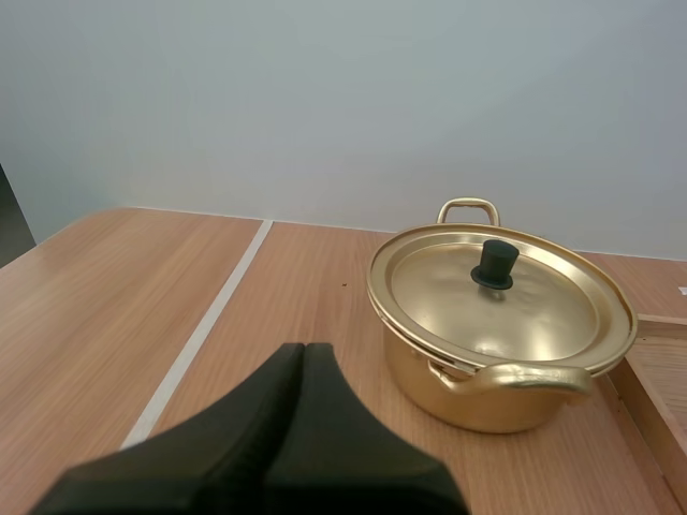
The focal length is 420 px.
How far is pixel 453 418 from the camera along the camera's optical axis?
10.12 inches

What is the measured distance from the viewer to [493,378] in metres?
0.193

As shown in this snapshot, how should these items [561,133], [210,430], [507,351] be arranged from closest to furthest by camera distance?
[210,430]
[507,351]
[561,133]

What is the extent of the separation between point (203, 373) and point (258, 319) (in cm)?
6.9

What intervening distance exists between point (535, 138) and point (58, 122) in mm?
523

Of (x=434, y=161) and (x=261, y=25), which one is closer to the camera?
(x=261, y=25)

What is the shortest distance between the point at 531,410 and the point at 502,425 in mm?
24

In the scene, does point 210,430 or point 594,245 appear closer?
point 210,430

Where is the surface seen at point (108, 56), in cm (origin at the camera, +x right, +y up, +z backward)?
(-24.9, 20.6, -42.5)

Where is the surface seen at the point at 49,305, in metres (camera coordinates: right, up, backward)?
(-0.252, -0.041, -0.346)

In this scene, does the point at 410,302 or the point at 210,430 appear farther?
the point at 410,302

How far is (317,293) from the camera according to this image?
383 millimetres

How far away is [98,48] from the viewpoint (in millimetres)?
422

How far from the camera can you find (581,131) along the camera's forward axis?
1.361ft

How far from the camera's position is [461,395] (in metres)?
0.229

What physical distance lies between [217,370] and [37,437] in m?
0.107

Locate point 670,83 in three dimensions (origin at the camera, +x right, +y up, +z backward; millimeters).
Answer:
(296, 161, -384)

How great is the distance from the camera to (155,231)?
46.8 cm

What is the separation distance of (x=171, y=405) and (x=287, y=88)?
12.36 inches

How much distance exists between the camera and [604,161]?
0.427 metres

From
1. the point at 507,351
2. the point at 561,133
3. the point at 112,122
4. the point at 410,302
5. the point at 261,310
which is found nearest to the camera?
the point at 507,351

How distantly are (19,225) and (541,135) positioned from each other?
0.660m

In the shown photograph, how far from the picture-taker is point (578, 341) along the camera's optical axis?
236 mm
